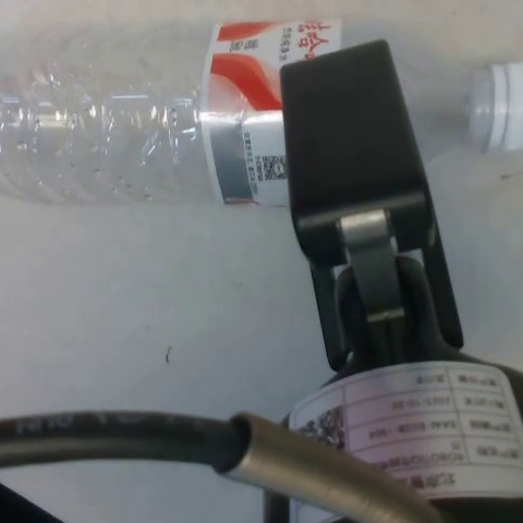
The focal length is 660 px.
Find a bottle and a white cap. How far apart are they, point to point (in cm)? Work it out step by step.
Bottle: at (100, 114), depth ≈ 24.3 cm
White cap: at (517, 84), depth ≈ 24.0 cm
Offset across the image ≈ 15.1 cm
Depth offset = 24.3 - 24.0 = 0.3 cm
Straight-line distance = √(offset across the image² + depth offset²) = √(15.1² + 0.3²) = 15.1 cm
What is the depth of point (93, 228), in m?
0.354
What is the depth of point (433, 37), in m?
0.272
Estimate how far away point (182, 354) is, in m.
0.416
